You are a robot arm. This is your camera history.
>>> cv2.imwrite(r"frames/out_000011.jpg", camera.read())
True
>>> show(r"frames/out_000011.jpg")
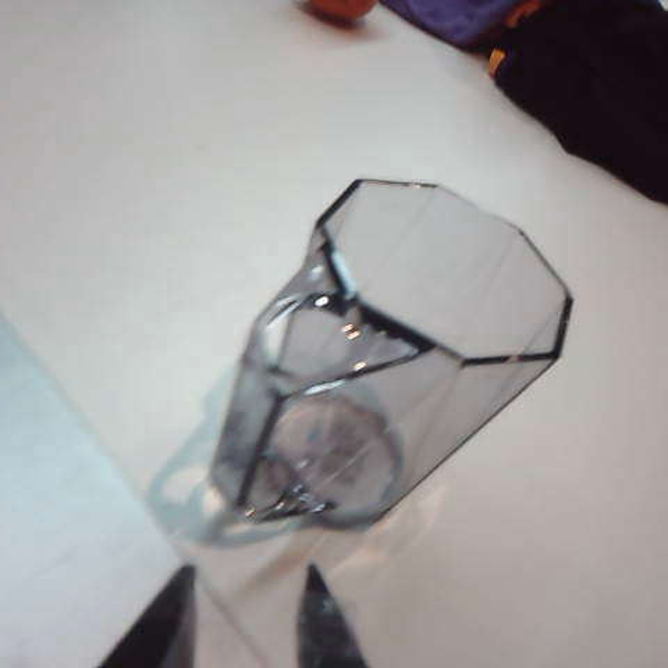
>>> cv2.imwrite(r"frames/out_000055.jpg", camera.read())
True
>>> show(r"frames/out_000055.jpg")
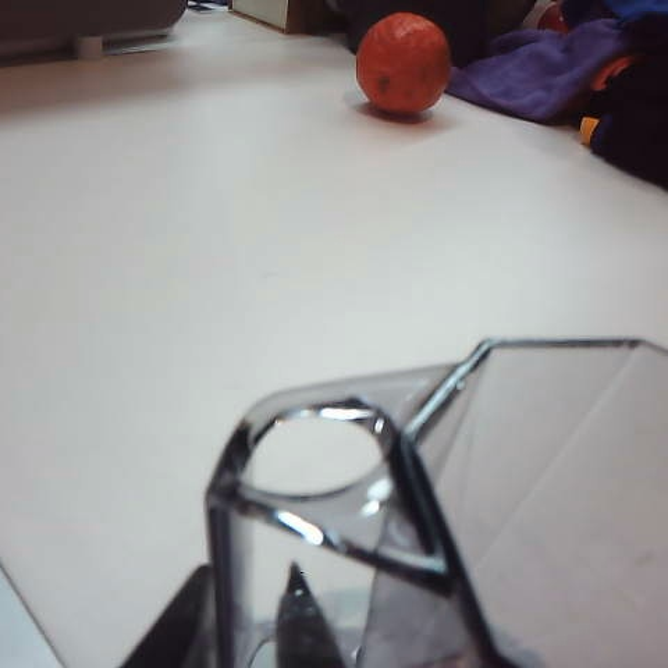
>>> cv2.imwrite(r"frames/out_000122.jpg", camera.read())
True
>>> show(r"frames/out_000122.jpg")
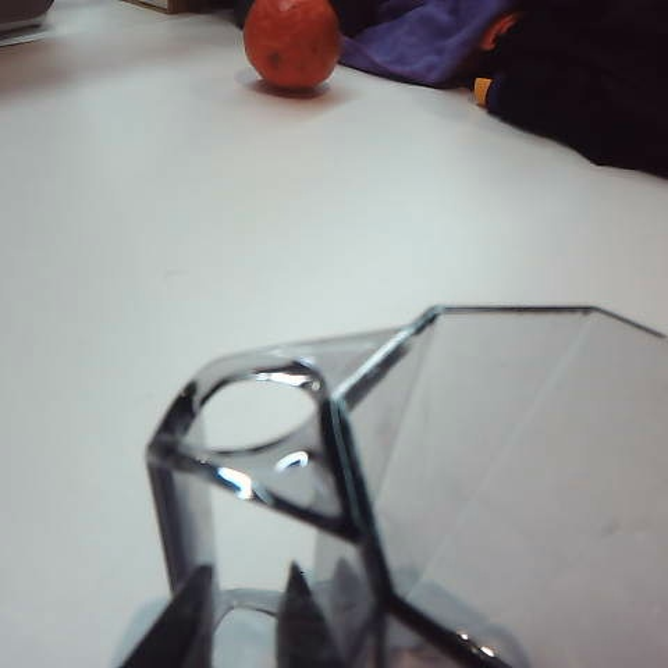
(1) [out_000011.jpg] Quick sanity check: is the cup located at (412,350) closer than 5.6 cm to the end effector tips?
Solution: No.
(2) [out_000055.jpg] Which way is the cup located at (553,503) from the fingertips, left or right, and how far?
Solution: Right 9.3 cm.
